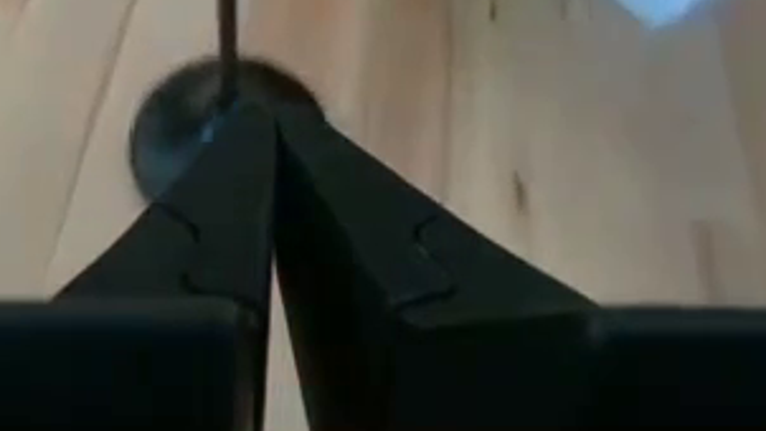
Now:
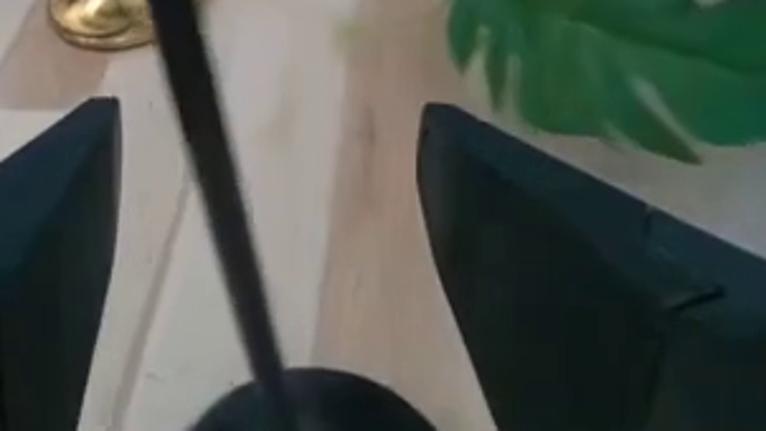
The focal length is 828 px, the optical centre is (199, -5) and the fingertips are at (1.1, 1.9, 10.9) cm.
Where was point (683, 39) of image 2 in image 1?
out of view
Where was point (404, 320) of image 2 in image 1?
[301, 34]
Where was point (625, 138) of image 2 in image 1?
out of view
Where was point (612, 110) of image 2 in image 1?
out of view
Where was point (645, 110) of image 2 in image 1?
out of view
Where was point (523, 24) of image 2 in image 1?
out of view
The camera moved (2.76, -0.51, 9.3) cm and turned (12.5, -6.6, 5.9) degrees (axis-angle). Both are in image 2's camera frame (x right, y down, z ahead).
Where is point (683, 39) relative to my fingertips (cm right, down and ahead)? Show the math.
In image 1: out of view, so can't triangulate
Depth ≈ 15.1 cm
Right of the camera = (x - centre x) · depth / focal length = (683 - 199) · 15.1 / 828 = 8.8 cm
Down from the camera = (y - centre y) · depth / focal length = (39 - (-5)) · 15.1 / 828 = 0.8 cm
From the fingertips = (right, down, depth) - fingertips = (8.8, 0.8, 15.1) - (1.1, 1.9, 10.9) = (7.7, -1.1, 4.2) cm
If I closed now, would that point be between the fingertips? no
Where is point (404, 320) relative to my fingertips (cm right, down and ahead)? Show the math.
In image 1: (301, 34)
Lens distortion: small
Without the rotation = (301, 34) rotated by (-12.5, 6.6, -5.9) degrees = (418, 206)
Parallax in y = 206 - 320 = -114 px
Pixels from centre = 206 - (-5) = 211 px
Depth = (focal length · move down - pixels from centre · move ahead) / parallax = (828 · (-0.51) - 211 · 9.3) / (-114) = (-422.28 - 1962.3) / (-114) = -2384.58 / (-114) = 20.9 cm
Right of the camera = (x - centre x) · depth / focal length = (404 - 199) · 20.9 / 828 = 5.2 cm
Down from the camera = (y - centre y) · depth / focal length = (320 - (-5)) · 20.9 / 828 = 8.2 cm
From the fingertips = (right, down, depth) - fingertips = (5.2, 8.2, 20.9) - (1.1, 1.9, 10.9) = (4.1, 6.3, 10.0) cm
If I closed now, would that point be between the fingertips? no
